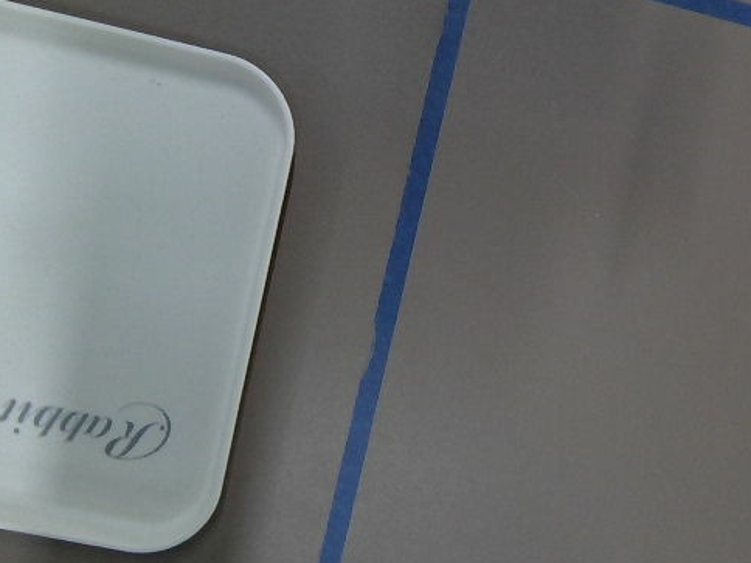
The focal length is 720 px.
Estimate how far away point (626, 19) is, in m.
0.334
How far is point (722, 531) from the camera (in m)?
0.358
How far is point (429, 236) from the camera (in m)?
0.334
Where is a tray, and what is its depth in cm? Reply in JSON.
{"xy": [131, 152], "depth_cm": 31.6}
